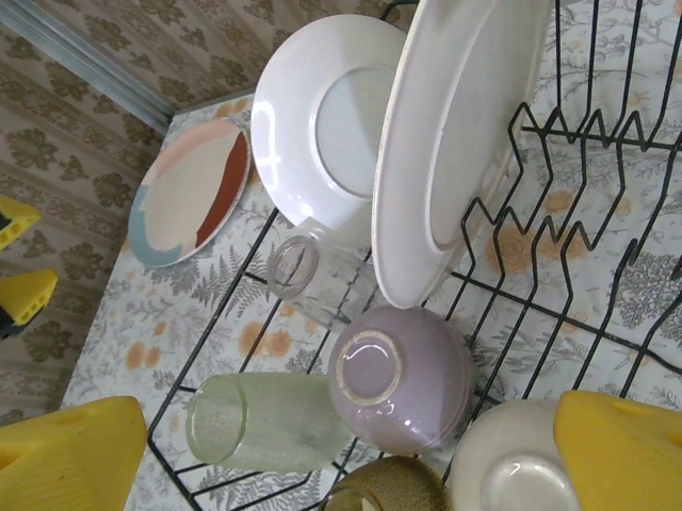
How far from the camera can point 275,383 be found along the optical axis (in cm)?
30.1

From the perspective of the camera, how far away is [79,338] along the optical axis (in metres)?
0.72

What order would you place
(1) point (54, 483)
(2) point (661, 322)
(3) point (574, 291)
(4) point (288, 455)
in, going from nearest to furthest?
(1) point (54, 483)
(2) point (661, 322)
(4) point (288, 455)
(3) point (574, 291)

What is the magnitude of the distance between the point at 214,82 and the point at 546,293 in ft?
2.13

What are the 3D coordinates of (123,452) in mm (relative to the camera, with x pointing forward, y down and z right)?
(86, 42, -46)

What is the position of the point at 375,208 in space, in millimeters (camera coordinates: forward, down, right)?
(185, -21, 14)

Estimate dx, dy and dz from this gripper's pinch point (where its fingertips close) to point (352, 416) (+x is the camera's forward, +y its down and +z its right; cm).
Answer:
(19.4, 7.6, 0.4)

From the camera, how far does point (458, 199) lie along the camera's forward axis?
26.3cm

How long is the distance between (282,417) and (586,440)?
239mm

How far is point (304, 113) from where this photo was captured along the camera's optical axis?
32.6 centimetres

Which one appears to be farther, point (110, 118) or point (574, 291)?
point (110, 118)

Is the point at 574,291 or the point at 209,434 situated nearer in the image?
the point at 209,434

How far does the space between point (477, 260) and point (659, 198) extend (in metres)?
0.14

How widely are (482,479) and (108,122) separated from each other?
82.2 centimetres

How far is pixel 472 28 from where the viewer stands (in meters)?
0.19

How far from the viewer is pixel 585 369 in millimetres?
296

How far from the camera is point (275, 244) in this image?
512 millimetres

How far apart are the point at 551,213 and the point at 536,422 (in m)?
0.19

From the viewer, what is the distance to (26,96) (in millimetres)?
653

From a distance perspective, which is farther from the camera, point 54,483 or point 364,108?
point 364,108

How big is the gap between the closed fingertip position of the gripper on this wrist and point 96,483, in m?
0.05

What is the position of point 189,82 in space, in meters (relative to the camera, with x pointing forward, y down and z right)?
(0.741, -0.310, -0.278)

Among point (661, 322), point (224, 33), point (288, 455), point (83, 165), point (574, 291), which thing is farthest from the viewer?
point (83, 165)

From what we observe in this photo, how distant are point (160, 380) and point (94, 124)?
0.49 m

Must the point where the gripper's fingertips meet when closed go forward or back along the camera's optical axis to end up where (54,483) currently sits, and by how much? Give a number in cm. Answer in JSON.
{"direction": "back", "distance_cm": 2.6}

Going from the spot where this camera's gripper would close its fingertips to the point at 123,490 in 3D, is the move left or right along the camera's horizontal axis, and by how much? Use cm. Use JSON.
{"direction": "left", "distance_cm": 4.8}

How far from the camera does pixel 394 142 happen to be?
0.574 ft
